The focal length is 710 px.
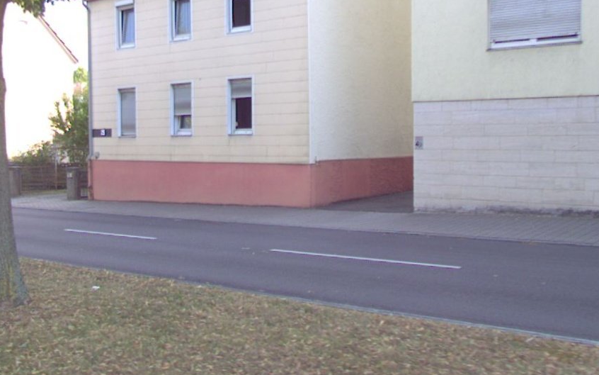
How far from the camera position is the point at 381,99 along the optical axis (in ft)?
72.1

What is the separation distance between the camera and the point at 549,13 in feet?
51.0

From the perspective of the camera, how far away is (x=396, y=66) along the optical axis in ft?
74.6

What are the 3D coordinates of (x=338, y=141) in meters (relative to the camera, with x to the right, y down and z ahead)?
(1.06, -1.26, 20.03)

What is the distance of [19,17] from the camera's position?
39.6 m

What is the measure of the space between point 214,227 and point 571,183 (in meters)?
7.77

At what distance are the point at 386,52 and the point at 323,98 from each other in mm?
3917

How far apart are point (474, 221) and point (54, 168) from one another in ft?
64.3

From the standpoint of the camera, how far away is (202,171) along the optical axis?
21.1 metres

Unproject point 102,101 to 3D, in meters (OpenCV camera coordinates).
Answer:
(-6.79, -2.88, 23.66)

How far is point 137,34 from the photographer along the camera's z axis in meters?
22.5

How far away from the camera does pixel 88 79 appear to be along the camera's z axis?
942 inches

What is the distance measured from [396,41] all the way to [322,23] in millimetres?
4165

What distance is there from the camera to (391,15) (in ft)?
73.5

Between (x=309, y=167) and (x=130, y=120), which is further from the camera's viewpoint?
(x=130, y=120)

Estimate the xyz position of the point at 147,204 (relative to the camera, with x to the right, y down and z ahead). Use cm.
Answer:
(-492, 53, 2250)

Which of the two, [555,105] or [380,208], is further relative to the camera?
[380,208]

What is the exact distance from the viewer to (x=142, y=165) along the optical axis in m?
22.6

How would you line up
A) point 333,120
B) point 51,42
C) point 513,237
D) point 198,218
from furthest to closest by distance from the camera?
point 51,42
point 333,120
point 198,218
point 513,237

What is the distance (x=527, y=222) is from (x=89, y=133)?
1507cm

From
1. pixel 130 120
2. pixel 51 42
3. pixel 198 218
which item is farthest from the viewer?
pixel 51 42

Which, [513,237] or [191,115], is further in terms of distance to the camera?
[191,115]

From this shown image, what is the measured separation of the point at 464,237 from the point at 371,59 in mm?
9107
